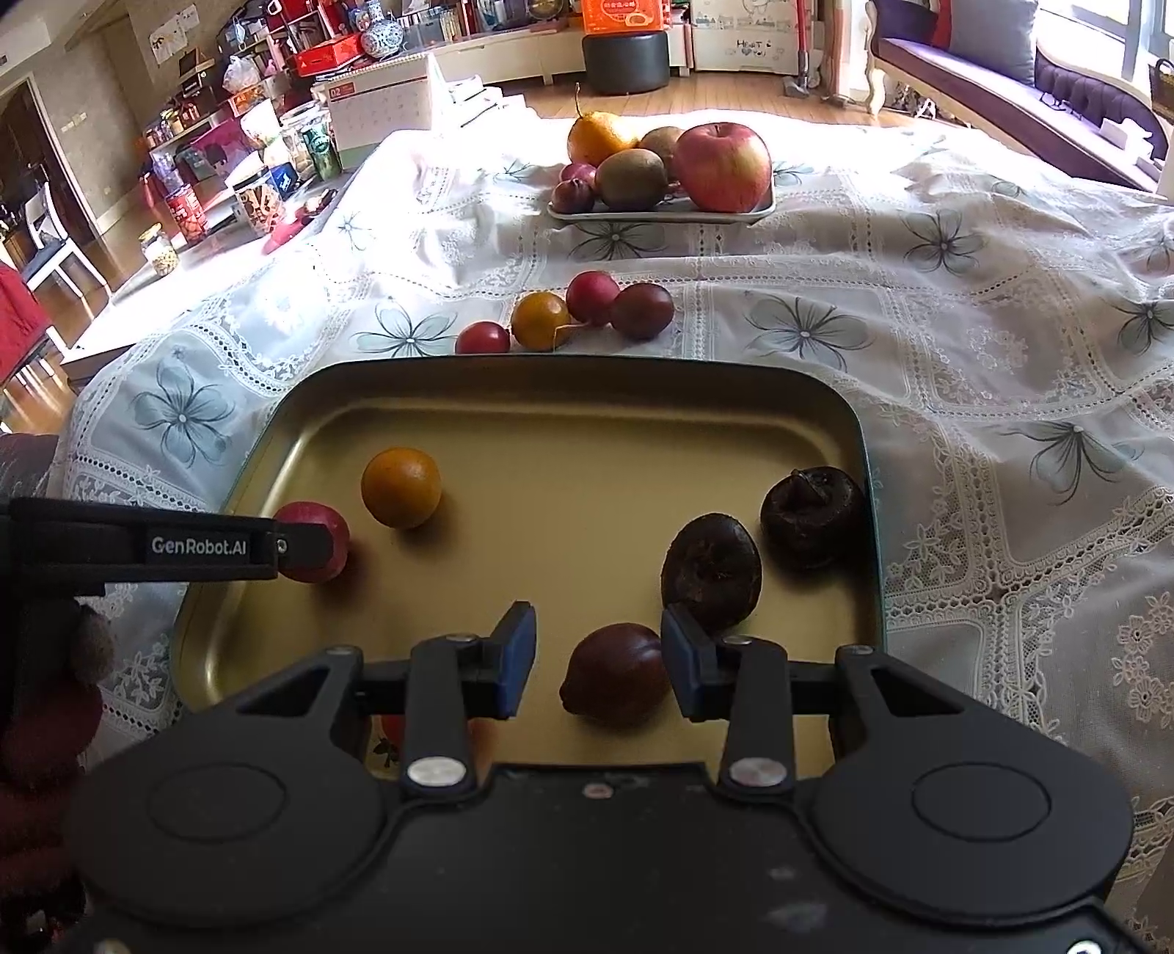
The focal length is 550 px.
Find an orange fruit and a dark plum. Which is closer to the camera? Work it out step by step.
Orange fruit: at (402, 489), depth ≈ 23.9 cm
Dark plum: at (618, 675), depth ≈ 15.8 cm
Depths: 15.8 < 23.9
Closer: dark plum
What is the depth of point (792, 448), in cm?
25.5
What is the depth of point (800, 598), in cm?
21.2
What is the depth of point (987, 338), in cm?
28.7
